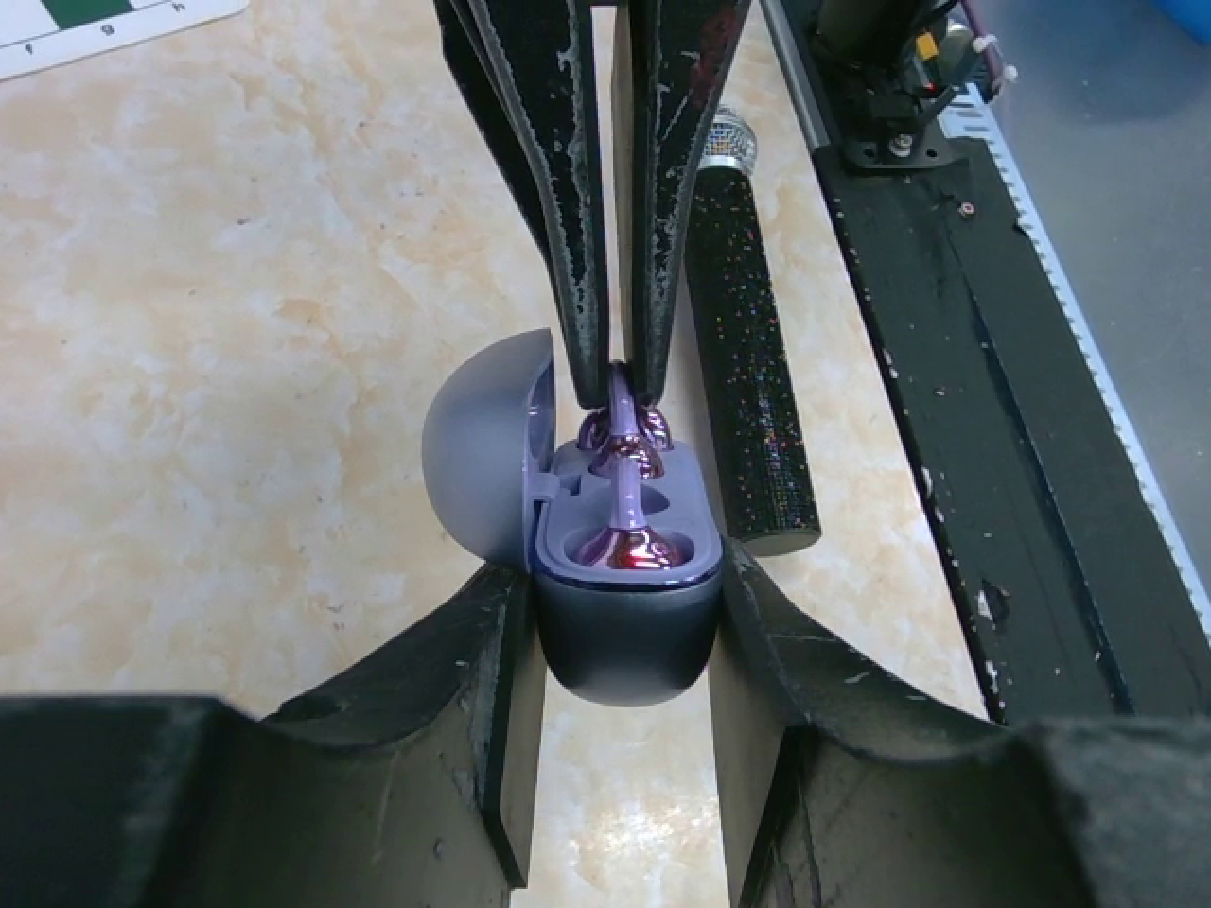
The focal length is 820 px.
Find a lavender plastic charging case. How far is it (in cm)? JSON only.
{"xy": [519, 496], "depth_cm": 10.9}
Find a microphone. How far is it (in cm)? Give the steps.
Position in the image: (763, 473)
Endpoints: (697, 339), (777, 325)
Apparent span = √((777 - 697)² + (339 - 325)²) = 81 px
Real span ≈ 3.6 cm
Distance from the camera = focal length × real span / apparent span = 820 × 3.6 / 81 = 36.4 cm
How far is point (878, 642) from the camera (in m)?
0.354
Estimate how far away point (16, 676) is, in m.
0.287
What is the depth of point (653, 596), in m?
0.108
